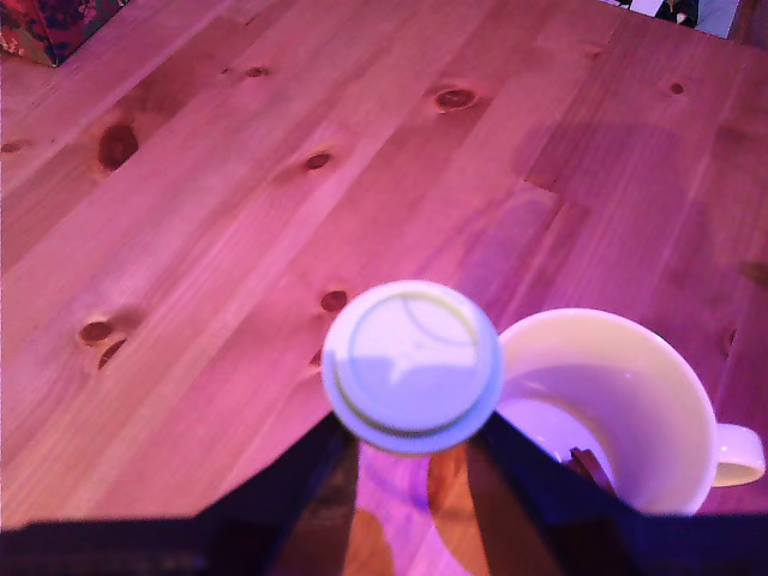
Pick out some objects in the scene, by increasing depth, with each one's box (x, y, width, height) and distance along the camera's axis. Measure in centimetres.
- white mug: [497, 308, 269, 206], 23.0 cm
- floral patterned box: [0, 0, 128, 66], 39.2 cm

